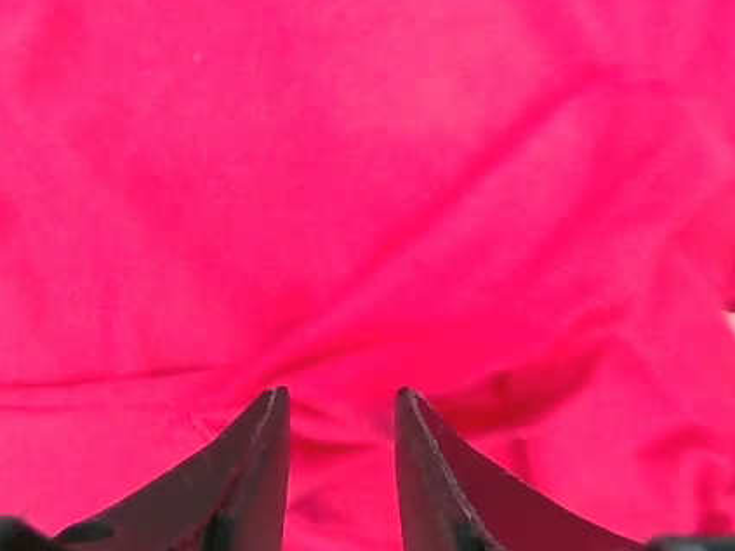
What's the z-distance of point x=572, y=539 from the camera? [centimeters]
7.2
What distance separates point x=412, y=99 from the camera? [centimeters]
21.4
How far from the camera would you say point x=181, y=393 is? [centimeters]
21.6
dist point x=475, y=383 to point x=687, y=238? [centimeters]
7.8
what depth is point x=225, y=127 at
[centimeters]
21.2
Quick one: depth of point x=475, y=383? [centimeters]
21.1
